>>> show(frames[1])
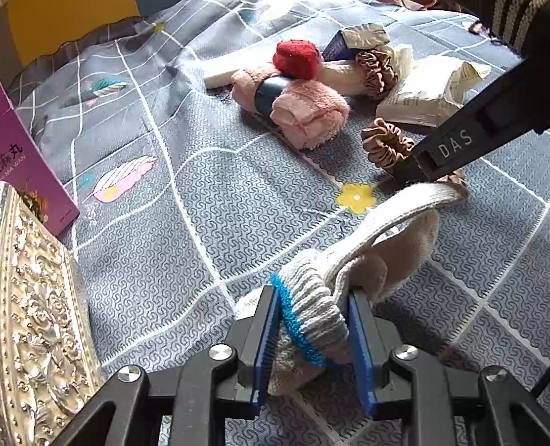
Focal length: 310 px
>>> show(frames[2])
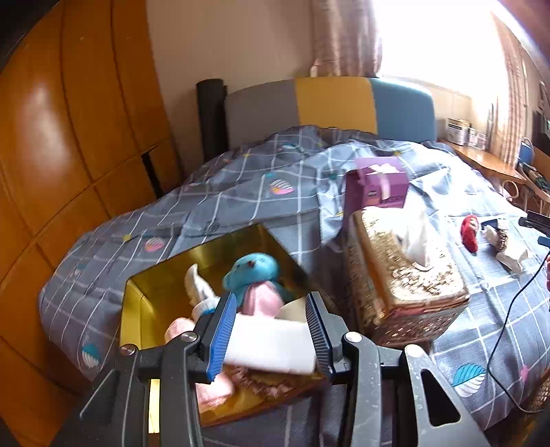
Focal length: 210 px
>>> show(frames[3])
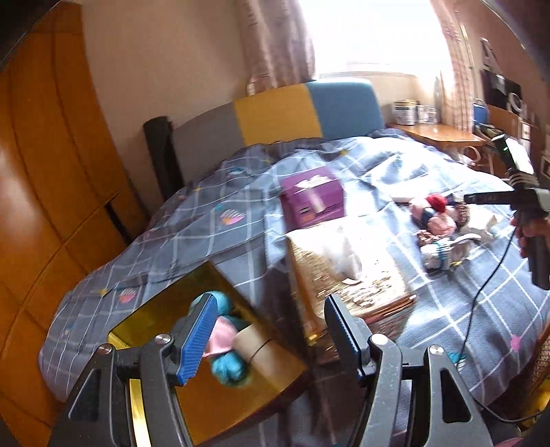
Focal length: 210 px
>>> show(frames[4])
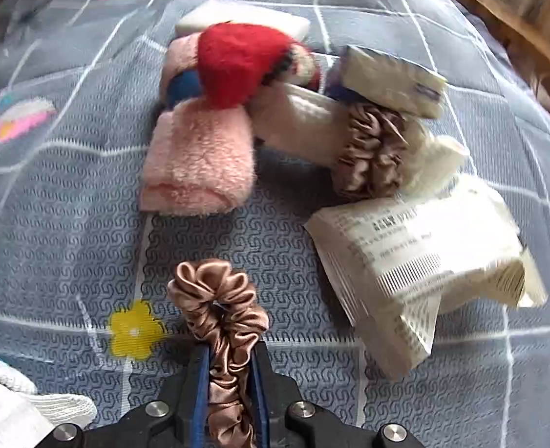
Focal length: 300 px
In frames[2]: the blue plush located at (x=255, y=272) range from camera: 11.0 inches
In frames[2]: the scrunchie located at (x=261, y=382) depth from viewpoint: 7.5 inches
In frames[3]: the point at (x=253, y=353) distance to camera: 9.4 inches
